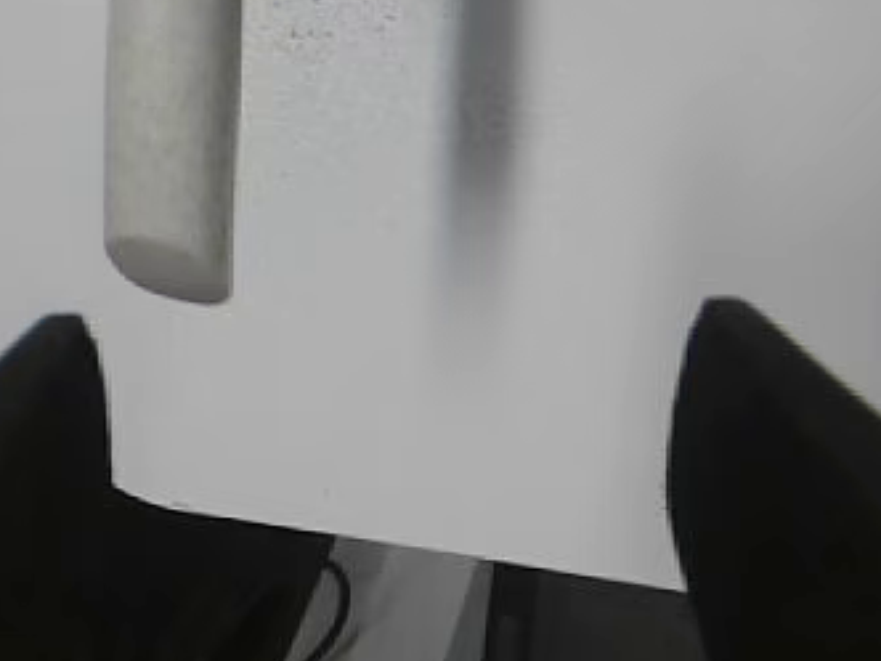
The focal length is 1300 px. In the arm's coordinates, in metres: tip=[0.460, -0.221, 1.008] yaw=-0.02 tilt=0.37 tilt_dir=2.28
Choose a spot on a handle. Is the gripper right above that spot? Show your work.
Handle: pixel (173, 43)
Going straight down, the gripper lands at: (596, 114)
Offset right in the picture ≈ -0.053 m
Offset up in the picture ≈ 0.029 m
Picture right, in the arm's axes = (cos(yaw), sin(yaw)) = (cos(-0.02), sin(-0.02)) = (1.000, -0.020)
Picture up, in the arm's axes = (-sin(yaw), cos(yaw)) = (0.020, 1.000)
Move = offset right × picture right + offset up × picture up = -0.053 × (1.000, -0.020) + 0.029 × (0.020, 1.000) = (-0.052, 0.030) m
New position = tip + move = (0.460, -0.221) + (-0.052, 0.030) = (0.408, -0.191) m
Distance to move = √((-0.052)² + 0.030²) = 0.060 m
Lined up (within 0.02 m)? 0.060 ≥ 0.02, so no
